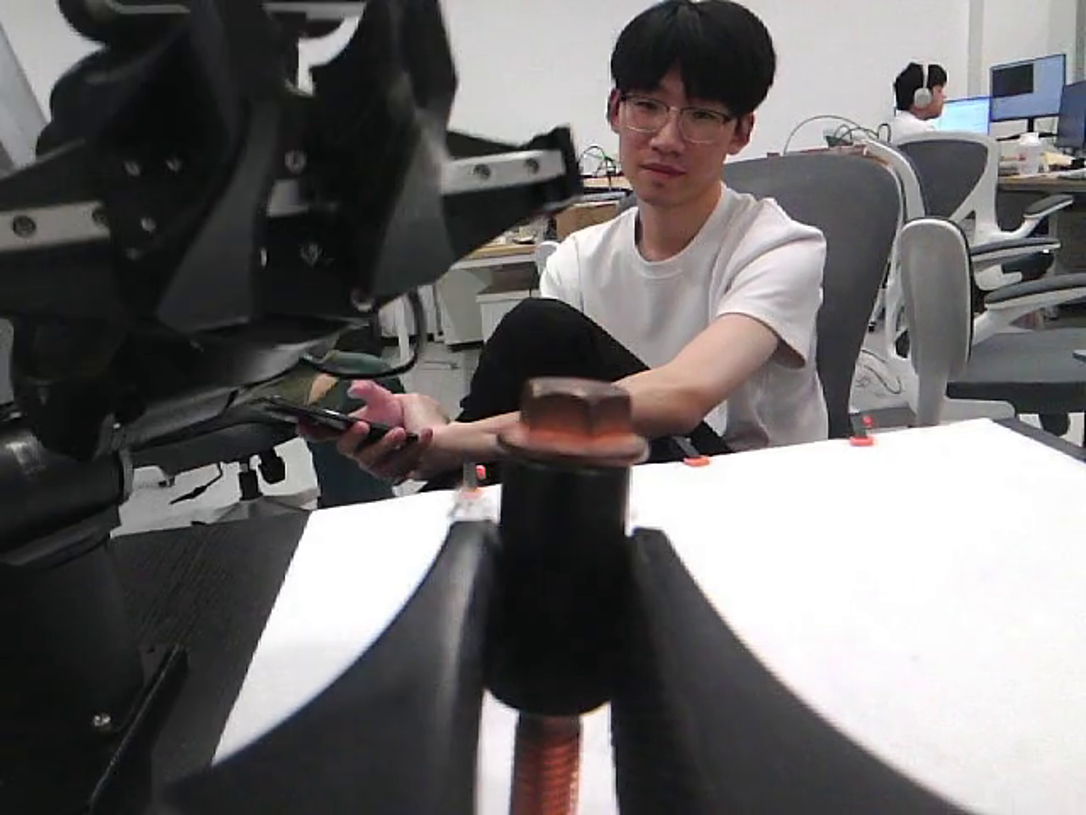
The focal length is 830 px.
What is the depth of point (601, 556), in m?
0.105
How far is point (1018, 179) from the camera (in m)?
3.120
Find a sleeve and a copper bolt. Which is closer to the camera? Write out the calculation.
Sleeve: pixel (774, 281), depth ≈ 88.3 cm
Copper bolt: pixel (548, 742), depth ≈ 11.0 cm
Compare the depths: 11.0 < 88.3
Closer to the camera: copper bolt
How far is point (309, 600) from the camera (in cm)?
54.3
